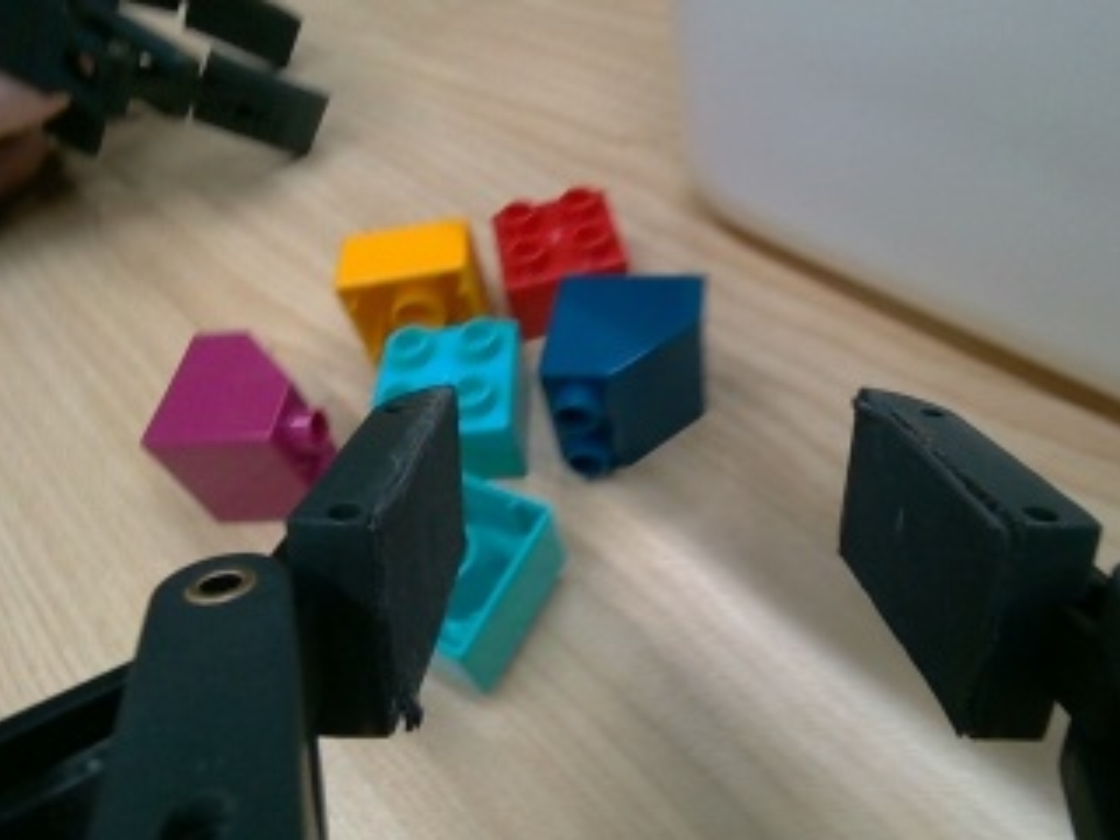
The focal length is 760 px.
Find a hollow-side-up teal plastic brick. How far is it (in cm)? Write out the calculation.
Pixel: (488, 638)
Endpoints: (488, 691), (517, 498)
Apparent size = √((517 − 488)² + (691 − 498)²) = 195 px
Actual size ≈ 3.5 cm
Depth = focal length × actual size ÷ apparent size = 760 × 3.5 ÷ 195 = 13.6 cm
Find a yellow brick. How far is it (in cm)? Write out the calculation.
Pixel: (407, 267)
Endpoints: (344, 307), (472, 251)
Apparent size = √((472 − 344)² + (307 − 251)²) = 140 px
Actual size ≈ 3.3 cm
Depth = focal length × actual size ÷ apparent size = 760 × 3.3 ÷ 140 = 17.9 cm
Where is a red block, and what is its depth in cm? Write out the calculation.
Pixel: (554, 236)
Endpoints: (505, 277), (616, 235)
Apparent size = √((616 − 505)² + (277 − 235)²) = 119 px
Actual size ≈ 2.9 cm
Depth = focal length × actual size ÷ apparent size = 760 × 2.9 ÷ 119 = 18.5 cm
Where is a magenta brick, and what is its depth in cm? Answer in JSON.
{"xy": [236, 435], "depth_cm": 15.0}
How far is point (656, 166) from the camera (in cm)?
24.0
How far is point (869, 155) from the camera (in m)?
0.16
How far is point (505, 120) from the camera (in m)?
0.27
